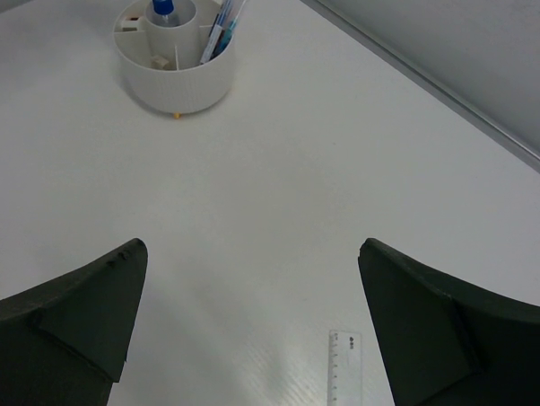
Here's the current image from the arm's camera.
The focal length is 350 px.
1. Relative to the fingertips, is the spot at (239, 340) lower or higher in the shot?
The spot at (239, 340) is lower in the shot.
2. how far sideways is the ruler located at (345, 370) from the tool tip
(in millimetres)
Close to 90 mm right.
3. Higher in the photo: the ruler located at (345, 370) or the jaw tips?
The jaw tips are higher in the photo.
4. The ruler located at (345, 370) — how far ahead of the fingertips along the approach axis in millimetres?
18 mm in the pointing direction.
